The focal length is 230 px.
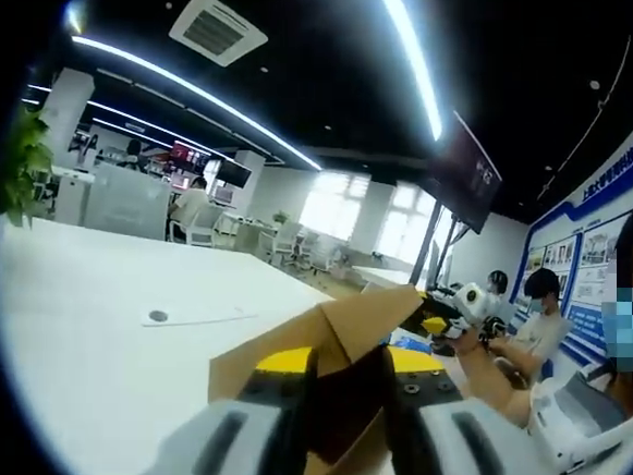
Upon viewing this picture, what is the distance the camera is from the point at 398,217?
454.7 cm

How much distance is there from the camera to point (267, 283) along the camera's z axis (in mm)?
810

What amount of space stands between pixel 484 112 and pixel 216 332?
109.98 inches

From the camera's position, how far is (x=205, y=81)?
2.559 meters

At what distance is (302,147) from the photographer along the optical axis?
185.36 inches

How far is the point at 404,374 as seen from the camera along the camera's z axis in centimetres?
7.8

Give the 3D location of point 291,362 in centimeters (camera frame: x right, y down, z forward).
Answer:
(-1.3, 5.8, 9.6)

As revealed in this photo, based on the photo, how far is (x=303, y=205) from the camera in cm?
564.0

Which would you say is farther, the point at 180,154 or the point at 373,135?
the point at 373,135

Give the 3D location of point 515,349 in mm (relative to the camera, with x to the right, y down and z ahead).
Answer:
(1028, 584, 745)

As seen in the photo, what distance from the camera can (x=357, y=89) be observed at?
90.83 inches

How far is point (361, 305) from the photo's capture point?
0.423 ft

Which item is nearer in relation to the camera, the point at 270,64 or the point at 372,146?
the point at 270,64

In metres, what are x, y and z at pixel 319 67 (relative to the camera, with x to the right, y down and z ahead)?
(-0.033, -1.914, 2.052)

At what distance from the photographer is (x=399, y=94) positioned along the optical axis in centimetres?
212.0

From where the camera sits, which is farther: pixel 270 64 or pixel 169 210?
pixel 169 210

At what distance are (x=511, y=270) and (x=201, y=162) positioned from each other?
18.525 feet

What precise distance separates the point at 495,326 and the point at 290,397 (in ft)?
10.537

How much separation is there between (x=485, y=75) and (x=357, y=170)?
3958 mm

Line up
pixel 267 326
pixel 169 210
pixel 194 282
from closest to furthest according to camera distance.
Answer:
pixel 267 326 < pixel 194 282 < pixel 169 210

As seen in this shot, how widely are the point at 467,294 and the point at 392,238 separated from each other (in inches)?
170.00

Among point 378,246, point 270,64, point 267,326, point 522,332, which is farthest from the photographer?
point 378,246

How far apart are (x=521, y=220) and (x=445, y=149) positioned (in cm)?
439.8
